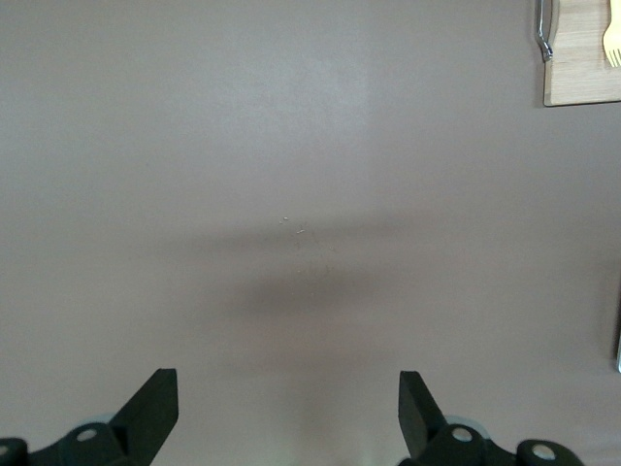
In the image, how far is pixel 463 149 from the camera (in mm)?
537

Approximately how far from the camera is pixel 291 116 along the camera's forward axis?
1.698 ft

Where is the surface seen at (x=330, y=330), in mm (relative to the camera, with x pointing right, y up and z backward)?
(27, -147, -593)

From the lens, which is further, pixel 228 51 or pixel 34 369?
pixel 34 369

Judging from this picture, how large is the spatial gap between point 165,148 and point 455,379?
0.579 metres

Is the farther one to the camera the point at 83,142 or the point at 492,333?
the point at 492,333

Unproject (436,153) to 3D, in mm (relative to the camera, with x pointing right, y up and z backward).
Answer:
(175, 119, -537)

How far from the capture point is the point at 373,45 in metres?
0.500

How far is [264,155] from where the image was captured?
528mm

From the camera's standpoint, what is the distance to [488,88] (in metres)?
0.519

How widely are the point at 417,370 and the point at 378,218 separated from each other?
0.865 feet

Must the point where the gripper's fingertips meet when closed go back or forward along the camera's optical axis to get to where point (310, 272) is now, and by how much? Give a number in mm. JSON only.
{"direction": "forward", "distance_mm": 406}

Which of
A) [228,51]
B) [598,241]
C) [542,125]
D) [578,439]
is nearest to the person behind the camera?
[228,51]

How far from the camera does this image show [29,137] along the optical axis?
0.510m

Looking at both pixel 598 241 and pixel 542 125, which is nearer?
pixel 542 125

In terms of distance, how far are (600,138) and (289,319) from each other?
53.0 centimetres

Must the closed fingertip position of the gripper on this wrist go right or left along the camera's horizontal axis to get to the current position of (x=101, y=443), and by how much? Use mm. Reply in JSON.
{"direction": "left", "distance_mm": 47}

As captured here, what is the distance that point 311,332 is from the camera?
593 mm

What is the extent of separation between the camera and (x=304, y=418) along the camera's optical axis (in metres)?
0.628

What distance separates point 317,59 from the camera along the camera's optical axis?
502 mm

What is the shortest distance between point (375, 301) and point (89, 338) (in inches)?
17.63

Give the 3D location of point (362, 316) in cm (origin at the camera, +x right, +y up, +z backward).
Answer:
(7.7, -12.5, -59.0)

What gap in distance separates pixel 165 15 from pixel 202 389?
550mm

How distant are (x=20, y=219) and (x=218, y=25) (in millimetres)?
392

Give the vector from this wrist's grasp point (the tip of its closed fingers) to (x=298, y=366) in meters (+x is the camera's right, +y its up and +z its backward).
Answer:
(-0.014, -0.146, -0.441)

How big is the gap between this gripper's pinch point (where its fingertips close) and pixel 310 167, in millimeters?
404

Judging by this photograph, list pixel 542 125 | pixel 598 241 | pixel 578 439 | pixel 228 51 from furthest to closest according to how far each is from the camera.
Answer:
pixel 578 439 → pixel 598 241 → pixel 542 125 → pixel 228 51
